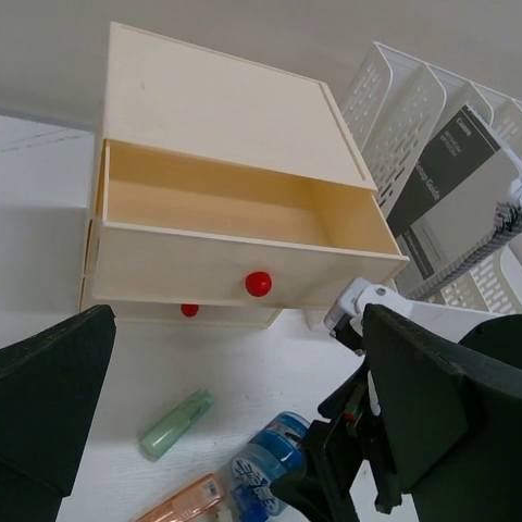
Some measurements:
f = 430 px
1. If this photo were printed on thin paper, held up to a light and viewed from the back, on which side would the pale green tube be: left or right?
right
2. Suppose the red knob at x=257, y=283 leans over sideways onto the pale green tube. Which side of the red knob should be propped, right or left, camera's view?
left
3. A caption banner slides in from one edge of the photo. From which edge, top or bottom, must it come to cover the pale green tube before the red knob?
bottom
